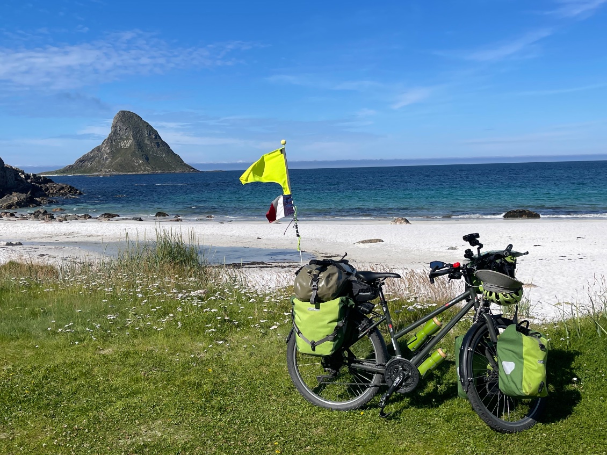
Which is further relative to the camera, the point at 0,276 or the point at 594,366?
the point at 0,276

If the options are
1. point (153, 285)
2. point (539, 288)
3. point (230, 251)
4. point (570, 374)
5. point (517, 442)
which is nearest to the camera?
point (517, 442)

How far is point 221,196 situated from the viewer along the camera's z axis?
6838 centimetres

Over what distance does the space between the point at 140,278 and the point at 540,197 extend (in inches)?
1984

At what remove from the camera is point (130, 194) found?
76.8 metres

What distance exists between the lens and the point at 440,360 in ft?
14.6

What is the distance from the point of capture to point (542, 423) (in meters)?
4.43

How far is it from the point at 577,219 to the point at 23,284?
32.5 m

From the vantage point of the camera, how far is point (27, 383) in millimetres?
5648

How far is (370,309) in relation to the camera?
458cm

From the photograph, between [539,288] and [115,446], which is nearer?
[115,446]

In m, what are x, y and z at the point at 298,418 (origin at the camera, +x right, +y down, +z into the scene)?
(-0.04, 1.87, 4.75)

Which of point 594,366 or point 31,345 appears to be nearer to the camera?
point 594,366

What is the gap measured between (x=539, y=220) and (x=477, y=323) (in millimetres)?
30964

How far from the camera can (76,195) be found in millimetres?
75875

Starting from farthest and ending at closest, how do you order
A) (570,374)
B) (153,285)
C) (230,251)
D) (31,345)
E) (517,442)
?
(230,251) > (153,285) > (31,345) > (570,374) > (517,442)

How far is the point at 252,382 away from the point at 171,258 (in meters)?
7.01

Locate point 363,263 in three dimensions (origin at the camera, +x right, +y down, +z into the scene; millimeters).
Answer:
(1937, 1164, 15633)

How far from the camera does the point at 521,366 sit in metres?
3.95

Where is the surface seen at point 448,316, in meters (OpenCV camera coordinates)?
(1.78, 1.09, 5.91)

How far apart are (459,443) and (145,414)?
305 centimetres

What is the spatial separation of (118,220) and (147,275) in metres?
29.5

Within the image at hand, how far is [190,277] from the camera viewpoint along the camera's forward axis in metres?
10.6
